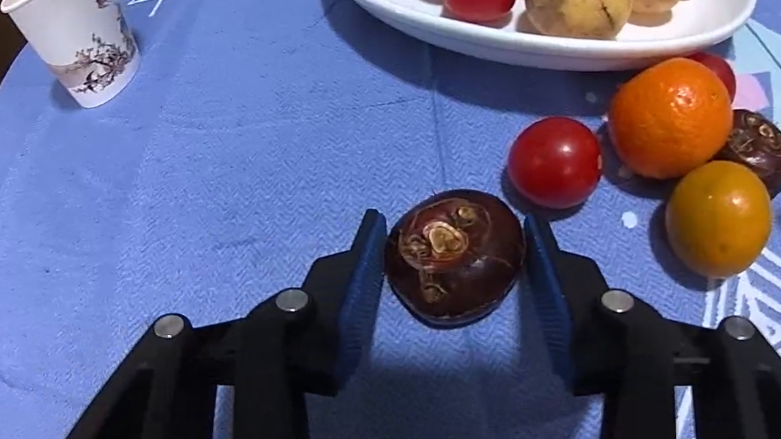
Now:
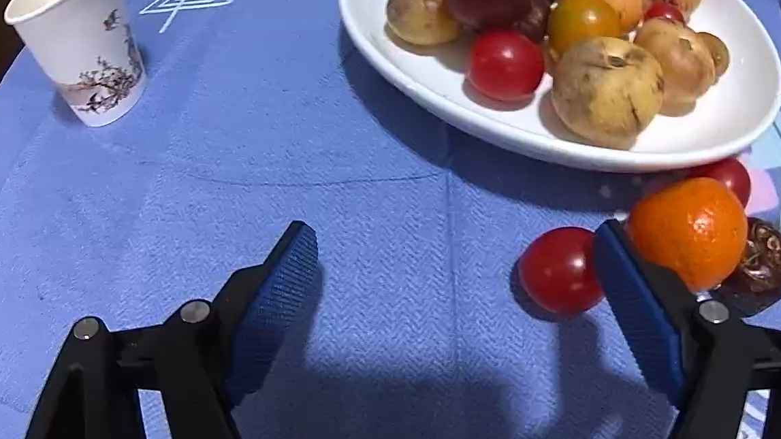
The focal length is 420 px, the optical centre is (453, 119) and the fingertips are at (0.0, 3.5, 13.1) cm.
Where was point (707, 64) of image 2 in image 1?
out of view
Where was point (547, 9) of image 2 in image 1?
out of view
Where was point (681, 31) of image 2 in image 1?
out of view
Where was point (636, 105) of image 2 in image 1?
[607, 3]
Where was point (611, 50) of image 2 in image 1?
out of view
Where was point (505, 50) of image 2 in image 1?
out of view
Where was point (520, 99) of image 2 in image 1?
[497, 17]
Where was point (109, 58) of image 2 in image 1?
[103, 35]
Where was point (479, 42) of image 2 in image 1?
out of view
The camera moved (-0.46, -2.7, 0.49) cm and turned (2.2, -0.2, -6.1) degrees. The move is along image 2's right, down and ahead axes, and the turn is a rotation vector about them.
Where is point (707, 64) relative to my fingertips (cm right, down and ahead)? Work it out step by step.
In image 1: out of view, so can't triangulate
Depth: about 17.4 cm
Right of the camera: about 12.3 cm
Down from the camera: about -2.7 cm
Offset = (right, down, depth) - fingertips = (12.3, -2.7, 17.4) - (0.0, 3.5, 13.1) = (12.3, -6.2, 4.3) cm
Between the fingers? no
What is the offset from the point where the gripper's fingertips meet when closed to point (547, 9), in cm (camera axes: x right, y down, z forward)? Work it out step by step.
In image 1: out of view, so can't triangulate
Depth: about 21.0 cm
Right of the camera: about 4.9 cm
Down from the camera: about -5.7 cm
Offset = (right, down, depth) - fingertips = (4.9, -5.7, 21.0) - (0.0, 3.5, 13.1) = (4.9, -9.2, 7.9) cm
Between the fingers? no
